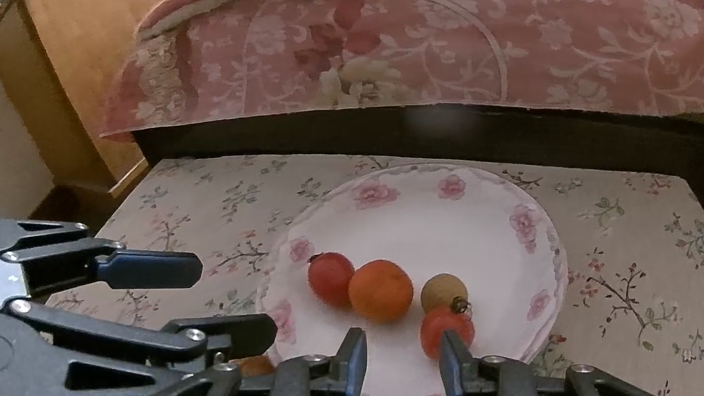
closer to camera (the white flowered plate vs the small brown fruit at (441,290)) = small brown fruit
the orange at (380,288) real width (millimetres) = 37
